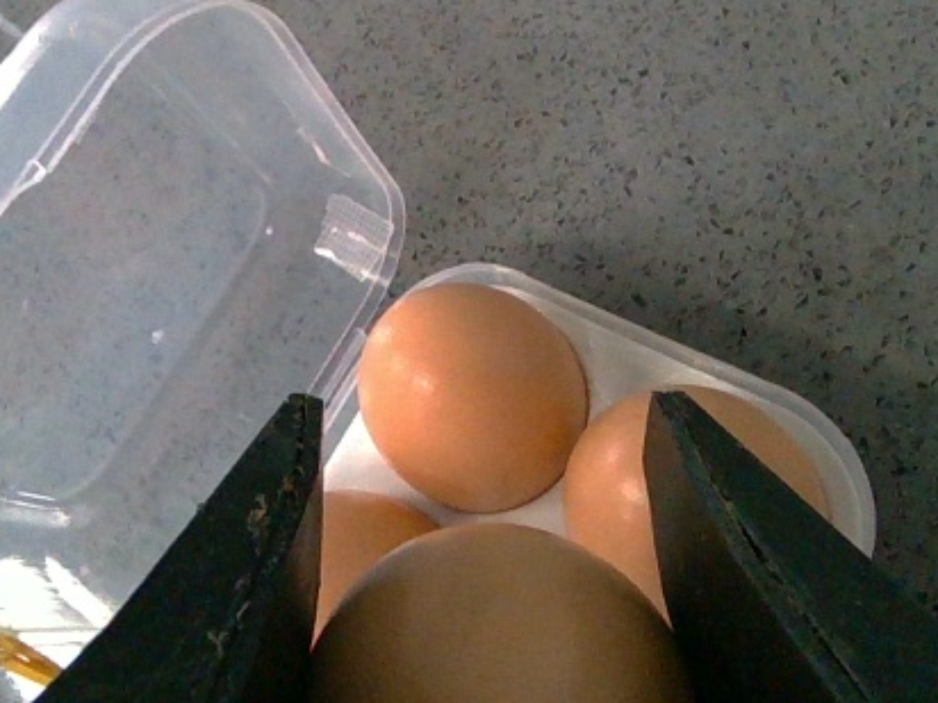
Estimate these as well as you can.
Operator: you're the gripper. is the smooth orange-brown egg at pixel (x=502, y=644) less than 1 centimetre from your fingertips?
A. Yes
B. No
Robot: B
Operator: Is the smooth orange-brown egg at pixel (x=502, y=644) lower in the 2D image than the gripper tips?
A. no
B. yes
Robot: B
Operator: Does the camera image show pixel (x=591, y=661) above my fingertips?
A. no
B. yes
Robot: A
